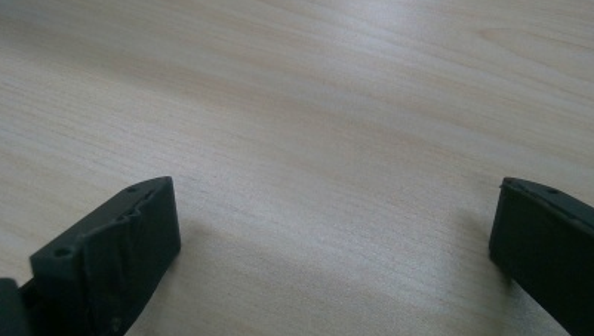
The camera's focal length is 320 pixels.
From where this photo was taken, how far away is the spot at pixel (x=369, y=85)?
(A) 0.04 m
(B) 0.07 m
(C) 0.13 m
(C)
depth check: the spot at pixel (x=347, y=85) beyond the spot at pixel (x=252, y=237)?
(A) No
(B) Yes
(B)
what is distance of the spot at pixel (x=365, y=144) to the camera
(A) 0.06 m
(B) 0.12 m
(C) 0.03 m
(B)
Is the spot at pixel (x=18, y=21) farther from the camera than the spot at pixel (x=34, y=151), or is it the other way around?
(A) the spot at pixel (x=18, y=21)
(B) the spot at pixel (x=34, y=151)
(A)
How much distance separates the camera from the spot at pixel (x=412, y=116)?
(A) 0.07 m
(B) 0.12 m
(B)
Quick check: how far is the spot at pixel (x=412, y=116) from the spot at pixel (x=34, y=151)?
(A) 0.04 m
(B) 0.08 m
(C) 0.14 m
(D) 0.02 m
(C)
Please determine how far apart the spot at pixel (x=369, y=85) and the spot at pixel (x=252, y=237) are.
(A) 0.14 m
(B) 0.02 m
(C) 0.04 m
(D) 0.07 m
(D)
